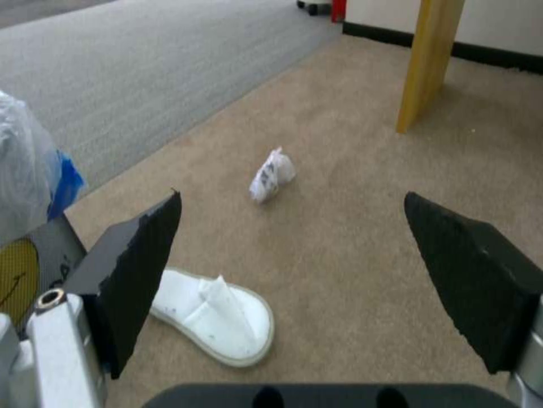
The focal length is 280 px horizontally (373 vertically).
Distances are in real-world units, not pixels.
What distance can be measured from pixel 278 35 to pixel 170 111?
806 mm

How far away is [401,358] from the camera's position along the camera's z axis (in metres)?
0.425

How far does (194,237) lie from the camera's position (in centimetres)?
61.6

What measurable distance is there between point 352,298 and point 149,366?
35.8 centimetres

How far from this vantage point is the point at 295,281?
20.70 inches

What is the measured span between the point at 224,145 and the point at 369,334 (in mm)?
581

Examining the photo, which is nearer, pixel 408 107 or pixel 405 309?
pixel 405 309

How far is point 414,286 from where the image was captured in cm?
50.2

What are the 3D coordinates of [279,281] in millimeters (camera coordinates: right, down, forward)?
(13, 115, 528)

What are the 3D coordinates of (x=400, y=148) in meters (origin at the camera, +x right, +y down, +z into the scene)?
(0.368, -0.116, 0.780)

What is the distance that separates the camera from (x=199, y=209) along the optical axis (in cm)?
67.1

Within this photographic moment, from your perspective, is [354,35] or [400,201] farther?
[354,35]

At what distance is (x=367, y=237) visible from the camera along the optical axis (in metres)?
0.583

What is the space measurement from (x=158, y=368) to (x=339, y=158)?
0.575m

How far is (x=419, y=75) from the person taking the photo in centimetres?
76.9

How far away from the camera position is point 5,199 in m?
0.282

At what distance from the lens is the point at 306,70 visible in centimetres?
119.3

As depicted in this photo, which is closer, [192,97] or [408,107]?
[408,107]

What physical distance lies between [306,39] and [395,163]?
0.947m

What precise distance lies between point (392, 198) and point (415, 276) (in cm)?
17.9

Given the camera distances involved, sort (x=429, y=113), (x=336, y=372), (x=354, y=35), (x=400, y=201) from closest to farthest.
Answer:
(x=336, y=372), (x=400, y=201), (x=429, y=113), (x=354, y=35)

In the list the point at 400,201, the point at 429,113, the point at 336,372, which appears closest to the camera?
the point at 336,372

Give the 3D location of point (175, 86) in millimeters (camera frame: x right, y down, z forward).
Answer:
(-413, -369, 1162)
